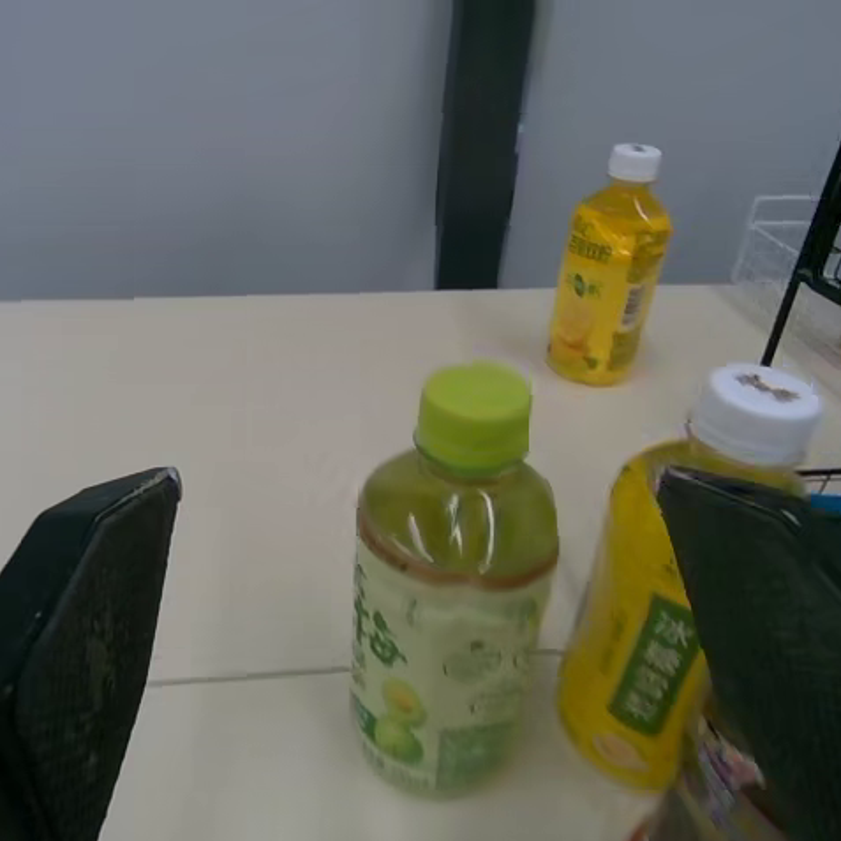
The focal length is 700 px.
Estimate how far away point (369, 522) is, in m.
0.203
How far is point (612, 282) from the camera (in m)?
0.453
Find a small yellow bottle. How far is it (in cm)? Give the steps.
Position in the image: (605, 265)
Endpoints: (584, 384), (640, 145)
Apparent size = sqrt((640 - 584)**2 + (384 - 145)**2) = 245 px
Actual size ~ 15.9 cm
Distance = focal length * actual size / apparent size = 700 * 15.9 / 245 = 45.4 cm
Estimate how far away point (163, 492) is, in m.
0.094
